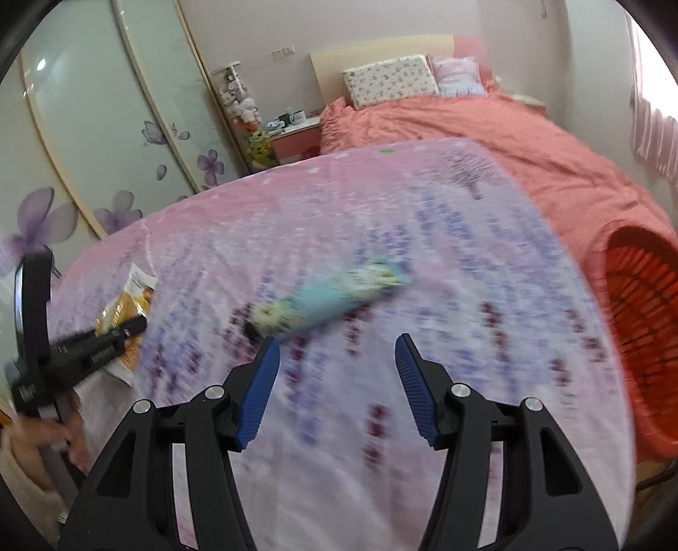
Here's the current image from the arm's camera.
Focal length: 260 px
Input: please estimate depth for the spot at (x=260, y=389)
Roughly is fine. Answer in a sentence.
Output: It's roughly 88 mm from the lens.
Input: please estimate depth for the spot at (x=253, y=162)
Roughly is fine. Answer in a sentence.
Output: It's roughly 1981 mm from the lens.
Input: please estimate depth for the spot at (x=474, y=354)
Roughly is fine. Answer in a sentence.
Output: It's roughly 129 mm from the lens.
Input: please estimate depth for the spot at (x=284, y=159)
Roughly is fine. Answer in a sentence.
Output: It's roughly 1814 mm from the lens.
